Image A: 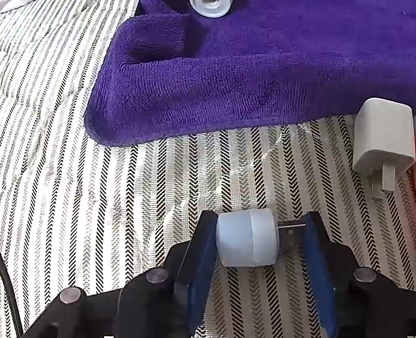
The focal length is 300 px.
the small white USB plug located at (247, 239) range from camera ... 0.104m
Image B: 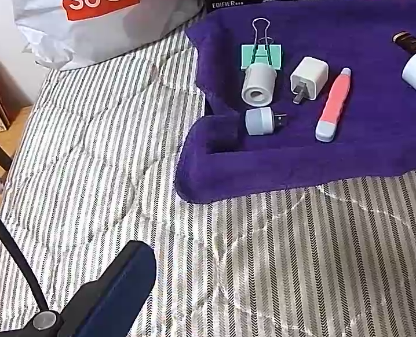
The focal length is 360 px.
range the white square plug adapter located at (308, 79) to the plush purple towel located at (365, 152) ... 0.092m
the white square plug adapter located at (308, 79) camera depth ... 0.299m
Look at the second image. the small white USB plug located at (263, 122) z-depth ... 0.293m
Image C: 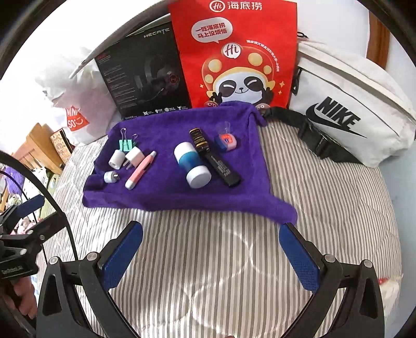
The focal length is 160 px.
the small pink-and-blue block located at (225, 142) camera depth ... 0.275m
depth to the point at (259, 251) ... 0.193m
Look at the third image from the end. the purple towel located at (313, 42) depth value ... 0.163m
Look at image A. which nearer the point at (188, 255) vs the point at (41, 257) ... the point at (188, 255)
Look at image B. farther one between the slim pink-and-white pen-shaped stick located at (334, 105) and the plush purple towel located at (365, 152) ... the slim pink-and-white pen-shaped stick
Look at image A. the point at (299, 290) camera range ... 0.113m
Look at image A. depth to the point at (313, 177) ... 0.133m
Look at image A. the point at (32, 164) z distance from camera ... 0.160m
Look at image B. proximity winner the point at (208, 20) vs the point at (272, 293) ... the point at (272, 293)
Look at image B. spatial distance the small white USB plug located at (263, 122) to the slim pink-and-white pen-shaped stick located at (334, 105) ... 0.067m
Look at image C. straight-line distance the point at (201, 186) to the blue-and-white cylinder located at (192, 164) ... 0.039m
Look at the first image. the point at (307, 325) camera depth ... 0.106m
